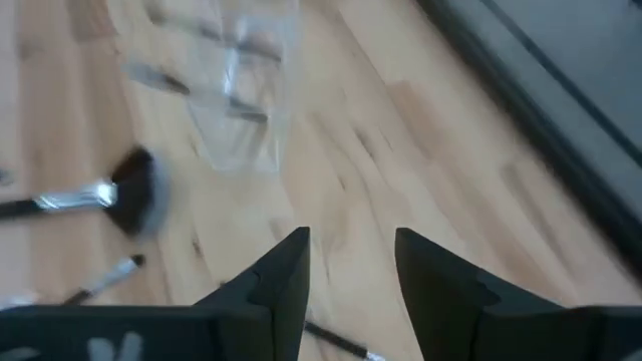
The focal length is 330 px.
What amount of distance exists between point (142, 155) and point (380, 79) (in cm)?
22.2

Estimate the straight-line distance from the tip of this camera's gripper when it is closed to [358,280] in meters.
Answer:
0.13

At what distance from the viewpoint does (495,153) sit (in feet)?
0.95

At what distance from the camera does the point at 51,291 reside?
0.20 m

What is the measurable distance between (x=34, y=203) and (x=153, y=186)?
0.247ft

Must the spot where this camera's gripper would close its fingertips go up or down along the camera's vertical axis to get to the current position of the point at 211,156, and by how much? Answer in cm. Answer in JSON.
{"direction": "up", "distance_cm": 3.8}

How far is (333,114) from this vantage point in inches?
11.49

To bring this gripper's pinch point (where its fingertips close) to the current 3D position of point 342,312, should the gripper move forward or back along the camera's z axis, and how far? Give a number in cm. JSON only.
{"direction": "forward", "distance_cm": 10.9}

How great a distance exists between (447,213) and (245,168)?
0.17 m

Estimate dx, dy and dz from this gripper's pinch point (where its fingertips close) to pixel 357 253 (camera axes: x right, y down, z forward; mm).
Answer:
(15, 34, 128)

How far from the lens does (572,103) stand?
33.8 centimetres

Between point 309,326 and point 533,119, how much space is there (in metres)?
0.28

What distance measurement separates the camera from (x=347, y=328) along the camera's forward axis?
0.21 m

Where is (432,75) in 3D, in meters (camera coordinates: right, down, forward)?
(0.112, -0.107, 0.327)

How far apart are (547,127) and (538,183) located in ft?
0.23

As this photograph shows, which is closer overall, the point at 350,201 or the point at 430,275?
the point at 430,275

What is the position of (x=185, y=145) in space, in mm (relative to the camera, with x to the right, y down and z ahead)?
(-111, -29, 262)

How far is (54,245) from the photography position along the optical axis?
21.7cm

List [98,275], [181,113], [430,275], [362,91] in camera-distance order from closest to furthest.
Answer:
[430,275] < [98,275] < [181,113] < [362,91]

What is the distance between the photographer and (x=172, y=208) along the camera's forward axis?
0.779 ft

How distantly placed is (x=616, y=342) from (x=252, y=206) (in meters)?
0.23

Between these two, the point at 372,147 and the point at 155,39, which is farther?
the point at 155,39

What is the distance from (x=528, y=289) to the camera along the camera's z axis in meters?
0.24

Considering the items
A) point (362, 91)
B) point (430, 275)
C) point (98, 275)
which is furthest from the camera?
point (362, 91)

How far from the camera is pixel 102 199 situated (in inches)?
8.99

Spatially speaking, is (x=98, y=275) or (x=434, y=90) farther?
(x=434, y=90)

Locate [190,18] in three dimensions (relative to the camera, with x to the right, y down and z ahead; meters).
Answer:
(-0.134, -0.165, 0.327)
